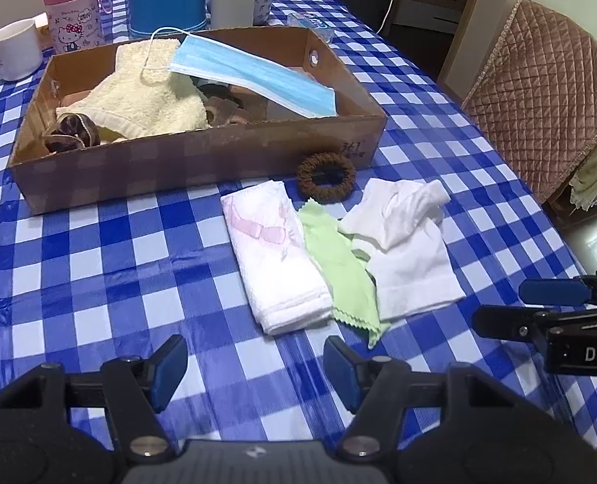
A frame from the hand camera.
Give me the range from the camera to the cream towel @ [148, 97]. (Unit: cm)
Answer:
That's 29.6 centimetres.
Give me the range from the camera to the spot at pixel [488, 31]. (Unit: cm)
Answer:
That's 158.7 centimetres.
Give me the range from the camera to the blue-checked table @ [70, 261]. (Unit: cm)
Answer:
That's 25.0 centimetres.
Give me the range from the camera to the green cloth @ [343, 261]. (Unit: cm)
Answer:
That's 28.3 centimetres.
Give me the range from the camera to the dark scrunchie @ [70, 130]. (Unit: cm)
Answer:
That's 26.8 centimetres.
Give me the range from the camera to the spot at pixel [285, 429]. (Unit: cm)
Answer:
That's 21.2 centimetres.
